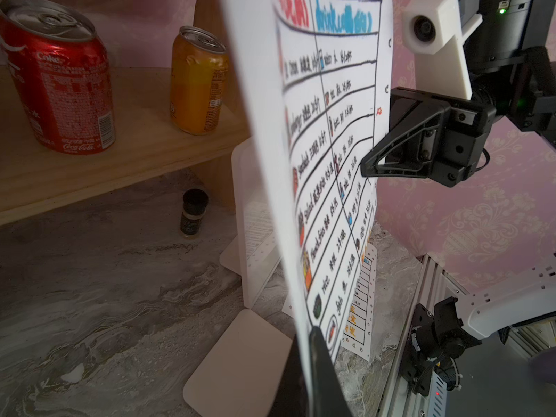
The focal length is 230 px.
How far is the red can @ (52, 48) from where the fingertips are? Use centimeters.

26.8 centimeters.

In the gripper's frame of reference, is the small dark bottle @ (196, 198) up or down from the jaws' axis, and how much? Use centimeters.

Down 9.1 centimeters.

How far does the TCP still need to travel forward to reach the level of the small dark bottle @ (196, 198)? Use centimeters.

31.3 centimeters.

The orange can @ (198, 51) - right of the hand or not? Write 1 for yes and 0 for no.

0

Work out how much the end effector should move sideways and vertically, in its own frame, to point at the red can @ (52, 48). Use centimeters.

Left 19.6 centimeters, up 10.8 centimeters.

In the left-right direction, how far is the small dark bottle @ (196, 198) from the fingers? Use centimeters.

Left 19.9 centimeters.

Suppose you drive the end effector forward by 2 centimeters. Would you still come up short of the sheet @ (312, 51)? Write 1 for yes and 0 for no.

1

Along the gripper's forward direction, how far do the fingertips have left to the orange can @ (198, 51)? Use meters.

0.255 meters.

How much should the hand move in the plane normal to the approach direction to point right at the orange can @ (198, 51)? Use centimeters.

Left 12.7 centimeters, up 11.5 centimeters.

